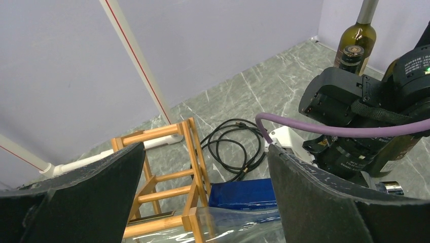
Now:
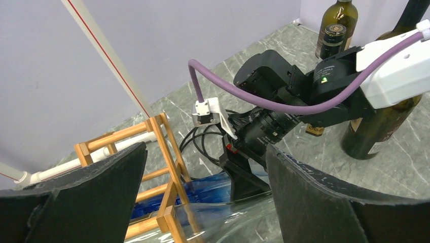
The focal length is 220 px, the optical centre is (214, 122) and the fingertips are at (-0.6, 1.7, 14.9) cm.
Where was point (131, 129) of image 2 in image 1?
[163, 130]
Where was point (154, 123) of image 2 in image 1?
[185, 126]
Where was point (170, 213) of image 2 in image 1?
[194, 214]
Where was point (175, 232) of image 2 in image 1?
[197, 232]
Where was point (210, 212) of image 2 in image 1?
[228, 217]
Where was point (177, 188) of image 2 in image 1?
[199, 190]
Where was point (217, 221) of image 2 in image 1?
[234, 227]
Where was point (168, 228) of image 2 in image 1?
[191, 227]
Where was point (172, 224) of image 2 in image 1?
[195, 224]
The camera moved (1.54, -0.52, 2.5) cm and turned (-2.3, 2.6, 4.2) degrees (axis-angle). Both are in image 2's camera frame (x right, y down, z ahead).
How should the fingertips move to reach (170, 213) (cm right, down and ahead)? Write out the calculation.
Match in image 1: (194, 214)
Lens distortion: too large to triangulate
Depth: about 25.1 cm
Right of the camera = (x - centre x) * depth / focal length = (170 - 214) * 25.1 / 220 = -5.0 cm
Down from the camera = (y - centre y) * depth / focal length = (213 - 122) * 25.1 / 220 = 10.4 cm
From the fingertips = (right, down, depth) - fingertips = (-5.0, 10.4, 25.1) - (-0.6, 1.7, 14.9) = (-4.4, 8.7, 10.2) cm
Is that point where the fingertips would close? no
